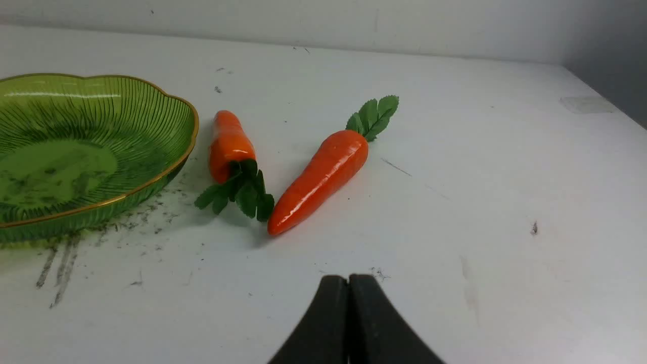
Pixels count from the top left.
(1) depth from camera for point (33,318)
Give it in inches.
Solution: Close to 10.6 in.
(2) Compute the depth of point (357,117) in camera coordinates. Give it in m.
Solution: It's 0.465 m away.
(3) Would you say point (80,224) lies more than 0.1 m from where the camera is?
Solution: Yes
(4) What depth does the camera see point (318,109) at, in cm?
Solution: Roughly 53.9 cm.
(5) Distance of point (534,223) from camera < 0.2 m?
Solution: No
